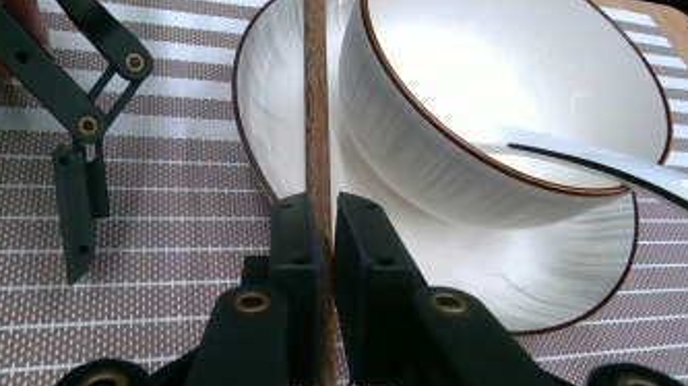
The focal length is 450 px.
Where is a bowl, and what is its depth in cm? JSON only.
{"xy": [484, 52], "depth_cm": 18.8}
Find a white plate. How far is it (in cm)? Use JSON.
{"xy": [544, 271], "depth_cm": 18.5}
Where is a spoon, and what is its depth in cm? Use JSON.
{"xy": [639, 174], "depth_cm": 12.4}
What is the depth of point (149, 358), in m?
0.143
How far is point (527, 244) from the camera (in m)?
0.195
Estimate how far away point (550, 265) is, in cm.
18.7
